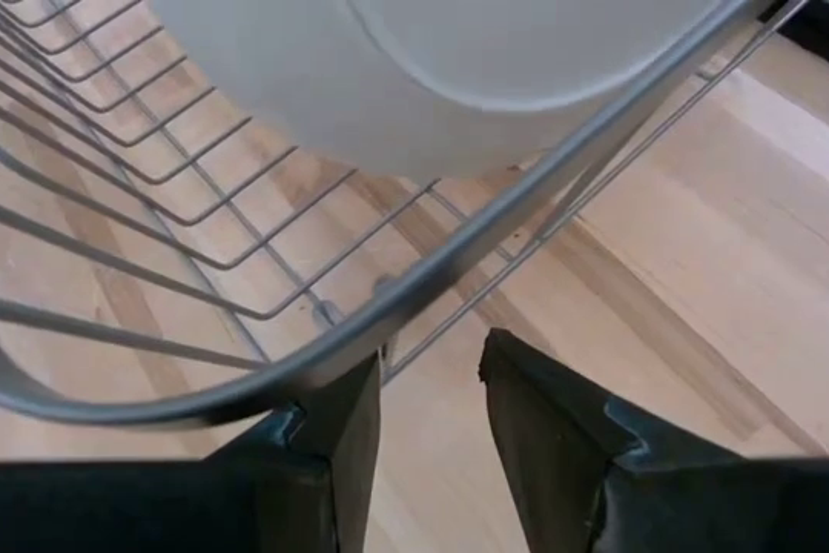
What's the approach-axis offset to the rack at (23, 43) from the fingertips? A rough figure will do.
=> 19 cm
Is the rack at (23, 43) further left than the gripper is?
=> yes
